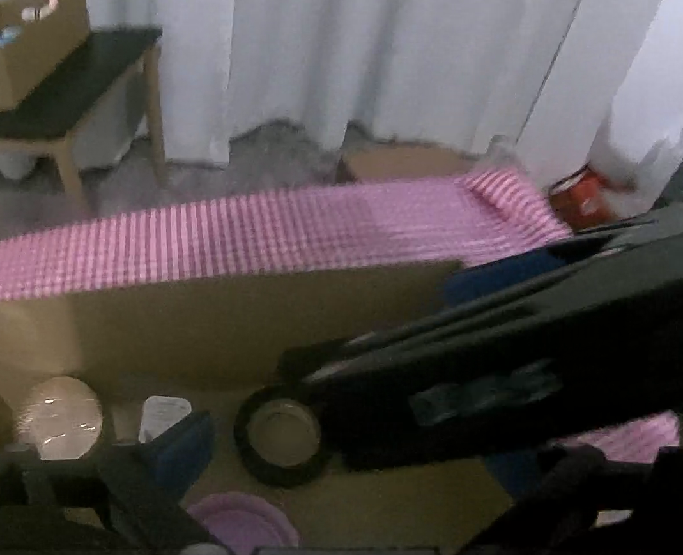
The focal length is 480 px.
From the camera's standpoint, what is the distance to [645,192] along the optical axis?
1190 millimetres

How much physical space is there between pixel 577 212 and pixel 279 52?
915 millimetres

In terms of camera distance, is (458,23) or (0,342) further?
(458,23)

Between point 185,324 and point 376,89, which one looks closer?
point 185,324

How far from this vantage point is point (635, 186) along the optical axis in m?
1.243

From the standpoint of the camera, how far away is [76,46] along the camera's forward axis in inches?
29.71

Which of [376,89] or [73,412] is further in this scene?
[376,89]

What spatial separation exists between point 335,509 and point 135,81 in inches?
45.91

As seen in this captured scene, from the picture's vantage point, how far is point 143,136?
1.263 meters

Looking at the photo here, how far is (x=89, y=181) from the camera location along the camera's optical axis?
3.770 feet

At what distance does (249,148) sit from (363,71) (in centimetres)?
39.2

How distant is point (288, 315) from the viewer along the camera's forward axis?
280 mm

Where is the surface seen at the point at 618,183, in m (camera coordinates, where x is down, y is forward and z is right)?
(-0.299, 1.254, 0.842)

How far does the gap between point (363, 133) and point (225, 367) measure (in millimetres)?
1252

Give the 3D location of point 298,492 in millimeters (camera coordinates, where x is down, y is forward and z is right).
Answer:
(133, 274, -27)

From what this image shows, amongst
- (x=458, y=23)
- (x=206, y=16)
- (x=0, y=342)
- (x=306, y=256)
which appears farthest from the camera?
(x=458, y=23)

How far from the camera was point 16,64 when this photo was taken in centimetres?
56.7

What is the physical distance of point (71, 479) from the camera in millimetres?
83

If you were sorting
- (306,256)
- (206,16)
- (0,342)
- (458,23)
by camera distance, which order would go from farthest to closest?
(458,23) > (206,16) > (306,256) > (0,342)

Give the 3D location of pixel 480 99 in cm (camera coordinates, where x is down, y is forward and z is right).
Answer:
(-54.6, 133.7, 41.9)

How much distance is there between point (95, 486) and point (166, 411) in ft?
0.557

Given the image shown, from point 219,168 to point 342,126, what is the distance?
376mm

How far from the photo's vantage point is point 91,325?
246 millimetres
